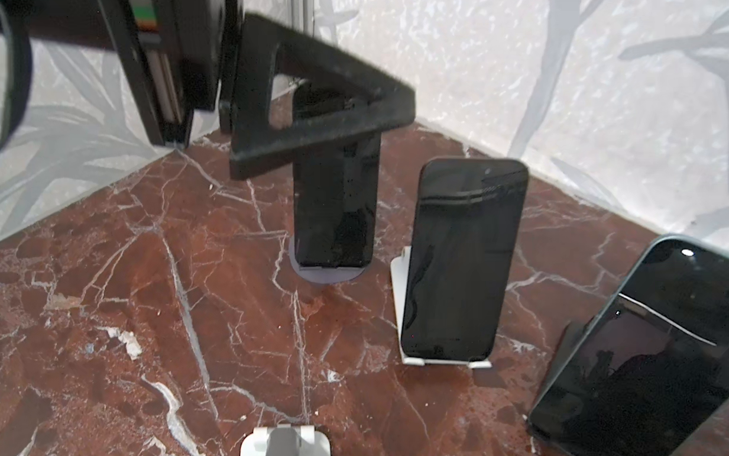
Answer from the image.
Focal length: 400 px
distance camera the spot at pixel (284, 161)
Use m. approx. 0.162 meters
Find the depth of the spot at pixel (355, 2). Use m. approx. 0.646 meters
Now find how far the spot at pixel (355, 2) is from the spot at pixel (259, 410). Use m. approx. 0.571 meters
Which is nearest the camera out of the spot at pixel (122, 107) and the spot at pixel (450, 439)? the spot at pixel (450, 439)
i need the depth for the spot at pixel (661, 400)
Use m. approx. 0.260 meters
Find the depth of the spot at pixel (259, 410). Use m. approx. 0.298 meters
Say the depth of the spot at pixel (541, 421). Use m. approx. 0.292 meters
